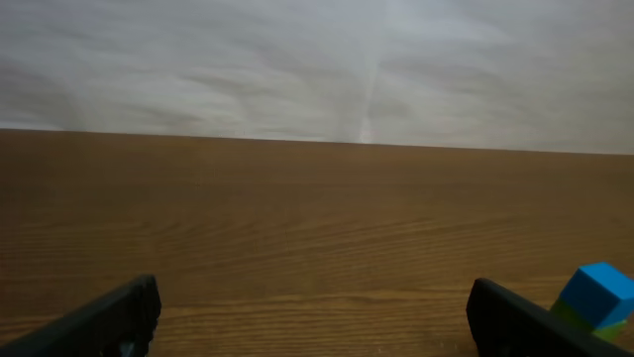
Query: In this image, how far are the gripper's fingertips from the small blue cube at (597, 293)?
Result: About 30.1 centimeters.
